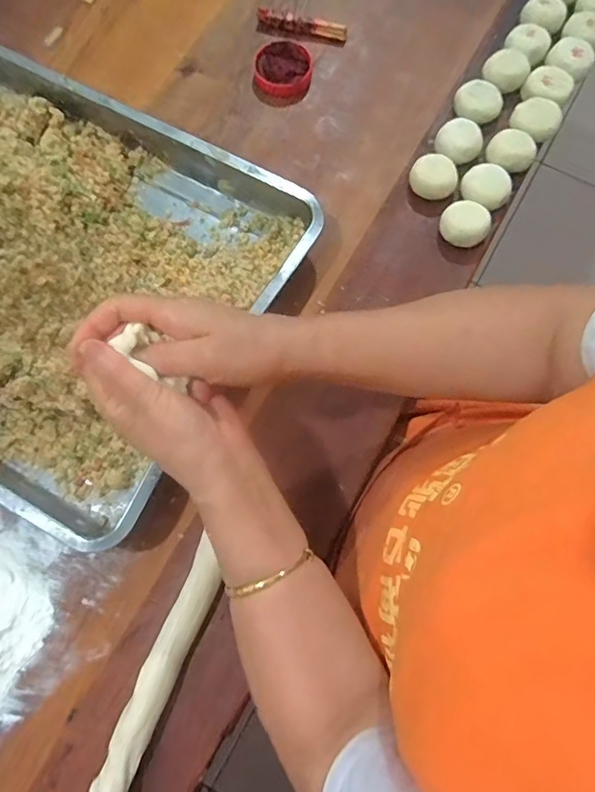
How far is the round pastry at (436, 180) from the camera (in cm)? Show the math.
Edge pixels: (408, 177), (458, 177)
Real span ≈ 5.4 cm
Apparent span = 458 - 408 = 50 px
Focal length ≈ 520 px
Depth = focal length · real span / apparent span = 520 · 5.4 / 50 = 56.2 cm
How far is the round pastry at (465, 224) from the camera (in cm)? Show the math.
Edge pixels: (438, 224), (492, 224)
Real span ≈ 5.6 cm
Apparent span = 492 - 438 = 54 px
Depth = focal length · real span / apparent span = 520 · 5.6 / 54 = 53.9 cm
